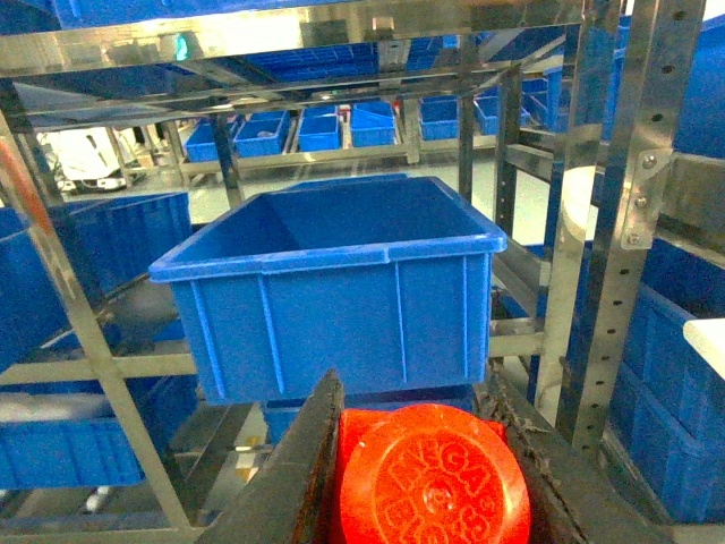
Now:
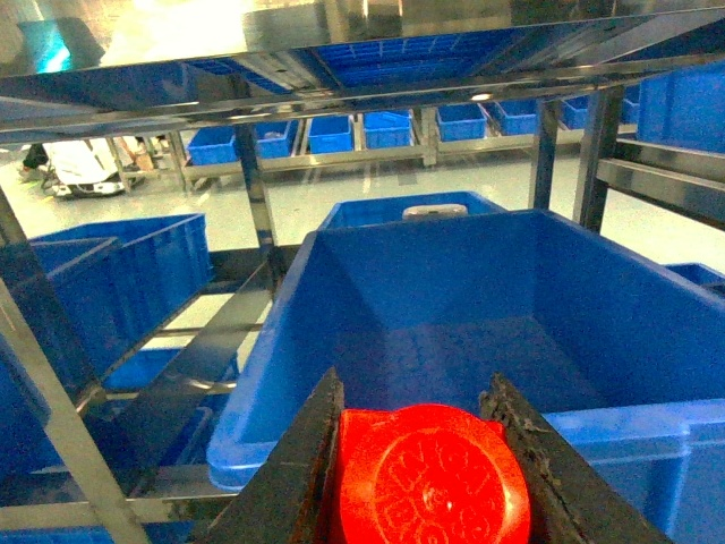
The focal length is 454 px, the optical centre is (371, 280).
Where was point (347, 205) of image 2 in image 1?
[306, 184]
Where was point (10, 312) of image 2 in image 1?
[42, 217]
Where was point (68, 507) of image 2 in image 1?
[74, 363]
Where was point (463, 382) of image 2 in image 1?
hidden
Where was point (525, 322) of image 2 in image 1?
hidden
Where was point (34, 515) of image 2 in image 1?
[52, 369]
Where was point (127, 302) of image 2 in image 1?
[120, 250]
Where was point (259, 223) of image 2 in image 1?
[233, 199]
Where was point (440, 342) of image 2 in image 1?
hidden
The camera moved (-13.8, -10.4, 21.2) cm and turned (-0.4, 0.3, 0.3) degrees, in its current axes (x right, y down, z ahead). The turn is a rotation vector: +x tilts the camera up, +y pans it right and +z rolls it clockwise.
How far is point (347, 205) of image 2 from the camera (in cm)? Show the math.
Same point in image 1: (306, 184)
Lens distortion: small
Corrected for the turn = (306, 184) rotated by (0.4, -0.3, -0.3) degrees = (303, 181)
Shift in x = 303 − 347 = -44 px
Pixels from centre = 303 − 371 = -68 px
Depth = (focal length × move right − pixels from centre × move ahead) ÷ shift = (454 × (-13.8) − (-68) × 21.2) ÷ (-44) = (-6265.2 − (-1441.6)) ÷ (-44) = -4823.6 ÷ (-44) = 109.6 cm
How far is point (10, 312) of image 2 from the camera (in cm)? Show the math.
Same point in image 1: (42, 217)
Lens distortion: small
Corrected for the turn = (42, 217) rotated by (0.4, -0.3, -0.3) degrees = (38, 215)
Shift in y = 215 − 312 = -97 px
Pixels from centre = 215 − 280 = -65 px
Depth = (focal length × move down − pixels from centre × move ahead) ÷ shift = (454 × (-10.4) − (-65) × 21.2) ÷ (-97) = (-4721.6 − (-1378)) ÷ (-97) = -3343.6 ÷ (-97) = 34.5 cm
